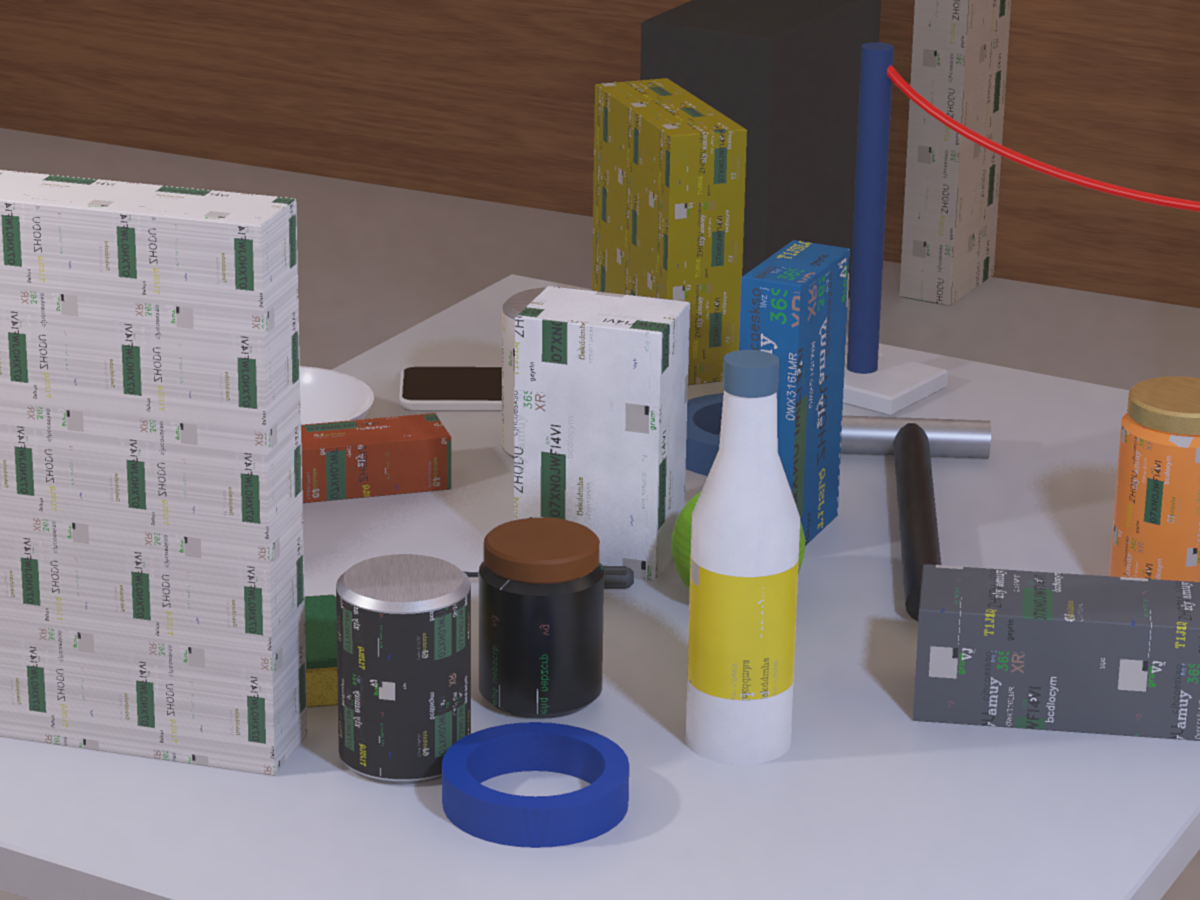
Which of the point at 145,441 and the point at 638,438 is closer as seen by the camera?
the point at 145,441

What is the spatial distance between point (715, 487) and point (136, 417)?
1.038 ft

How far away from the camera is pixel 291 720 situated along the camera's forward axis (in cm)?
176.0

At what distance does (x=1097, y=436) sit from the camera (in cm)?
225.5

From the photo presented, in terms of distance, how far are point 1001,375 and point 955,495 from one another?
249 millimetres

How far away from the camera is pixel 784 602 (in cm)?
174.0

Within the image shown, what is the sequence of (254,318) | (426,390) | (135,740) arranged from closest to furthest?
(254,318)
(135,740)
(426,390)

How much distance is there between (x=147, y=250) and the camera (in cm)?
165.1

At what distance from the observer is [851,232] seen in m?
4.864

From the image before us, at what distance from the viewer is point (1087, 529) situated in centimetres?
209.3

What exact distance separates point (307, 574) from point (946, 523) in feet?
1.408

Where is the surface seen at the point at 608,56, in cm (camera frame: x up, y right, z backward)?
(64.8, 1.4, -518.4)

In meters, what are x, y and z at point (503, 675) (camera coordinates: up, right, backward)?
(-0.130, -0.055, -1.807)

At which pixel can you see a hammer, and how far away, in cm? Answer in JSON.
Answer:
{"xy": [916, 477], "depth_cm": 210.7}

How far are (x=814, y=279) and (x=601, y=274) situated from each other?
466 mm

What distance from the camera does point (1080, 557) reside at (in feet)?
6.722

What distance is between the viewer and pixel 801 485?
2030 millimetres

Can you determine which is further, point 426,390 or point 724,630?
point 426,390

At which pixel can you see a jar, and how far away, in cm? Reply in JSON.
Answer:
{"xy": [541, 618], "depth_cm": 178.7}
